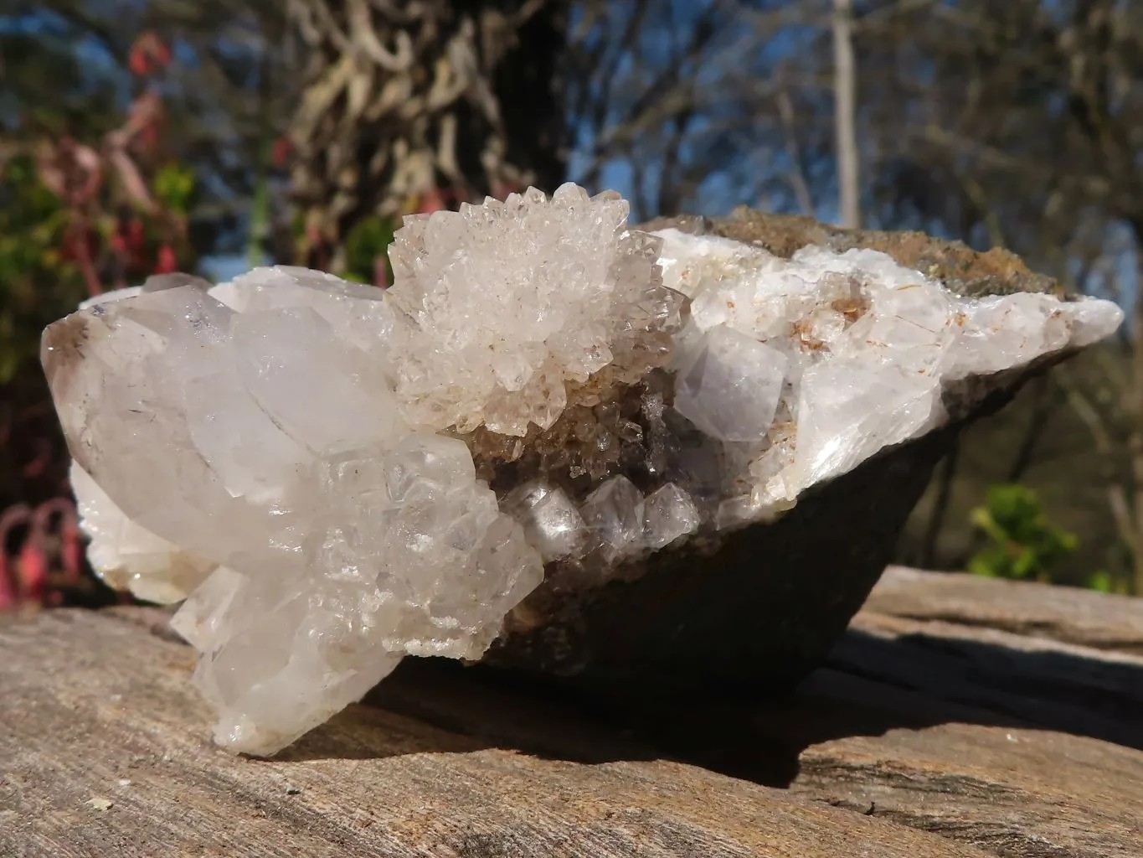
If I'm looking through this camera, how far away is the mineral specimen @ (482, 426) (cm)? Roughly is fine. The camera is 14cm from the mineral specimen @ (482, 426).
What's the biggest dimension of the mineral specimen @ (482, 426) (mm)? 120mm, roughly.
